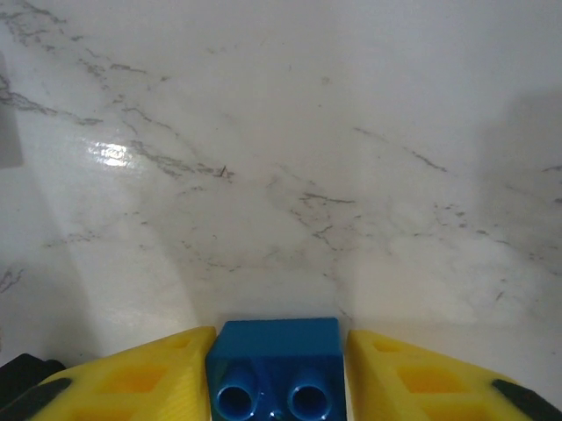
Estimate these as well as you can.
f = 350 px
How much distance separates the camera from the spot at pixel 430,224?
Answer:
About 8.8cm
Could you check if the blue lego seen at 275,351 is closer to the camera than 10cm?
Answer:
Yes
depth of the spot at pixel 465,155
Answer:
About 8.5cm
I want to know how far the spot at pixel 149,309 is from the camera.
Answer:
About 9.9cm
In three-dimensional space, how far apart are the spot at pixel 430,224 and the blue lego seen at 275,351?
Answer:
About 5.0cm
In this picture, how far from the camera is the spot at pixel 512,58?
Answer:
About 8.1cm
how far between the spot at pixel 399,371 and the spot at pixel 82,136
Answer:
About 9.8cm
